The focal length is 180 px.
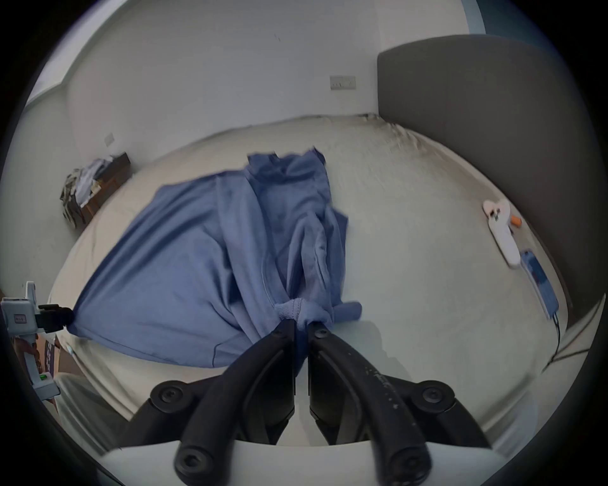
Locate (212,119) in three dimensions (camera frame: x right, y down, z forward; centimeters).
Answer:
(-66.7, -90.7, 100.2)

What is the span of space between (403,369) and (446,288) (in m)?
0.114

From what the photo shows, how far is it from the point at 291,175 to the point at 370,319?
0.276m

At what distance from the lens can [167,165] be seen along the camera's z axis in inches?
30.52

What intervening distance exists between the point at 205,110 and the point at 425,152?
1.391 metres

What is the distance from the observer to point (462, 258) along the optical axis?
0.641 ft

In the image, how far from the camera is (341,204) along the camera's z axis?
30.1 centimetres

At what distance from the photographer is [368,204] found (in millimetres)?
294

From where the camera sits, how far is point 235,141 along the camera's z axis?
76.1 centimetres

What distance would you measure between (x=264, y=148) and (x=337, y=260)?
56.8cm

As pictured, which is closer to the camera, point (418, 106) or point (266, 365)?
point (266, 365)

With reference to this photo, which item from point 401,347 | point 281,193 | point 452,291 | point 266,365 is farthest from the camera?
point 281,193

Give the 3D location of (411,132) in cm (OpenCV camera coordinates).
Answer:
(50.8, -52.6, 64.8)

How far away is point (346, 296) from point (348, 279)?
2.2 centimetres

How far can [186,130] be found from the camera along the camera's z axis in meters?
1.023

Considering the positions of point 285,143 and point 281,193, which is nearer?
point 281,193

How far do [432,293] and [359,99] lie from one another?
1.324 meters

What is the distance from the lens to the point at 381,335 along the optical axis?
15.5 centimetres

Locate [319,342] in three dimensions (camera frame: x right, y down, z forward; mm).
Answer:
(8, 48, 78)

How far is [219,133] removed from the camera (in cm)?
107.5

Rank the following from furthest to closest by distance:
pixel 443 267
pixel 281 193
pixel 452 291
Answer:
pixel 281 193 → pixel 443 267 → pixel 452 291

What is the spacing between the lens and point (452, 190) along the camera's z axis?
0.308 m

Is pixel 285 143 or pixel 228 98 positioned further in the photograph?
pixel 228 98
